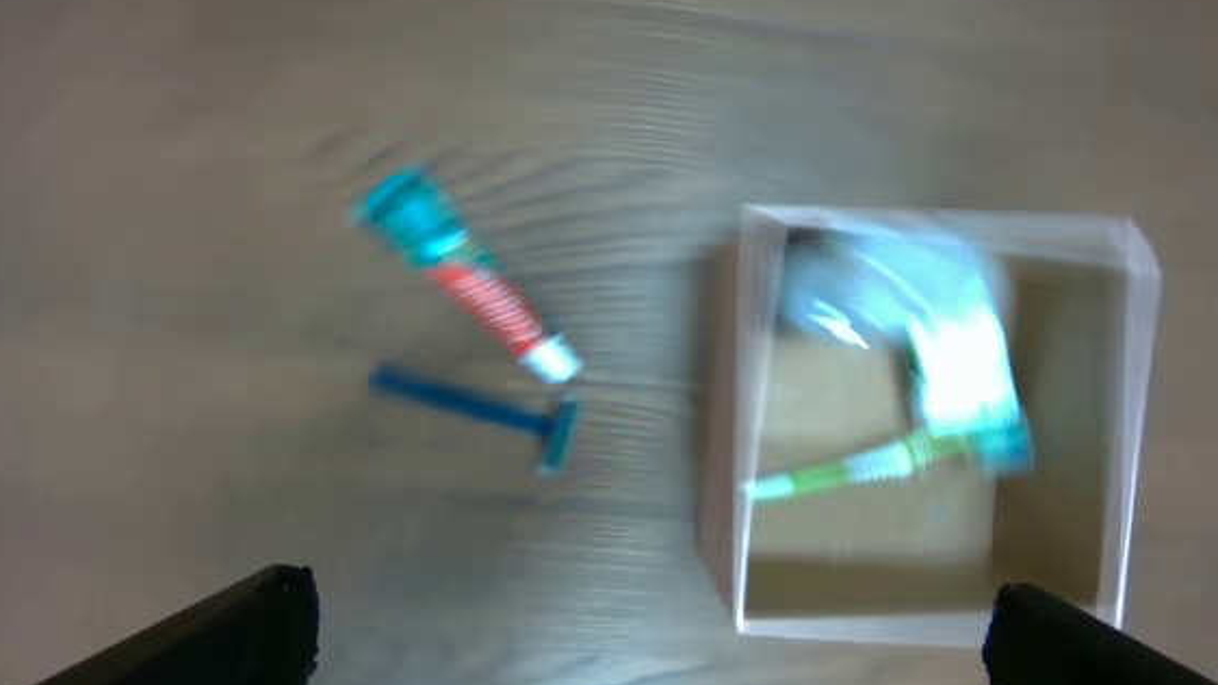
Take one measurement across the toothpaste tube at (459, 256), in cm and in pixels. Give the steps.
True size: about 14.7 cm
Opposite edges: (380, 187), (582, 365)
Size in pixels = sqrt((582 - 380)^2 + (365 - 187)^2) = 269 px
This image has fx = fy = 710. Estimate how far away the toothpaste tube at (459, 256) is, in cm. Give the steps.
Distance from the camera = focal length * true size / size in pixels = 710 * 14.7 / 269 = 38.8 cm
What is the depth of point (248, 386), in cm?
38.3
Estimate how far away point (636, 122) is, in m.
0.401
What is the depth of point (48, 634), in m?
0.377
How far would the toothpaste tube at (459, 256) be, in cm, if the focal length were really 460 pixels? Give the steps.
Distance from the camera = focal length * true size / size in pixels = 460 * 14.7 / 269 = 25.1 cm
